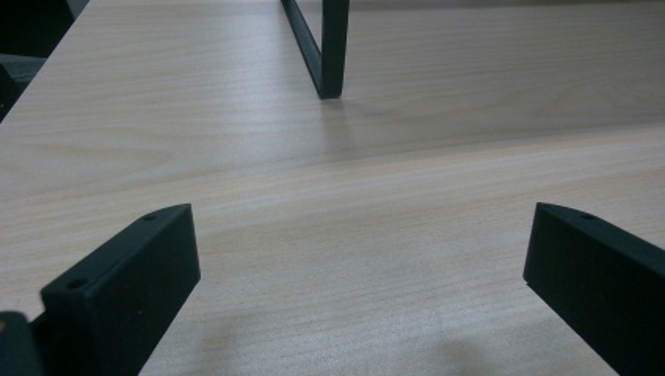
Q1. Where along the depth axis is the spot at pixel (552, 345), counting from the camera?
A1. 0.121 m

Q2. Where along the depth axis is the spot at pixel (319, 179), counting from the camera?
A2. 0.171 m

Q3. Where along the depth axis is the spot at pixel (50, 245), counting from the camera?
A3. 0.142 m

